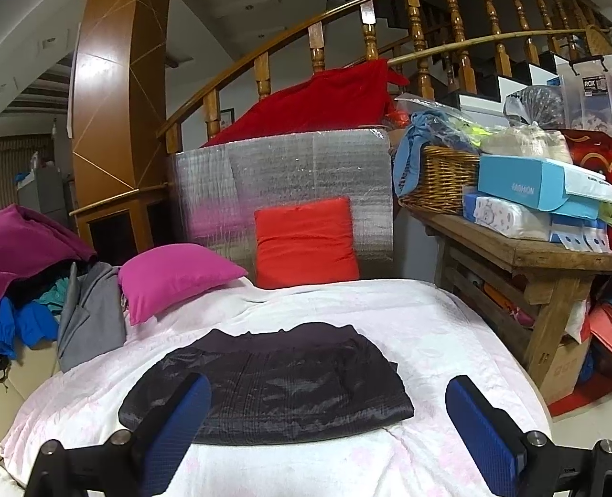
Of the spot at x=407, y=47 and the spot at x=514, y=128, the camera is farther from the spot at x=407, y=47.
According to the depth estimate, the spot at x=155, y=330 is 0.8 m from the camera.
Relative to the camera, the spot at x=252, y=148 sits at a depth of 1.2 m.
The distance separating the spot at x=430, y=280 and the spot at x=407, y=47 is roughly 2.6 m.
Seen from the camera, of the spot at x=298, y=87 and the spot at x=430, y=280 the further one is the spot at x=430, y=280.
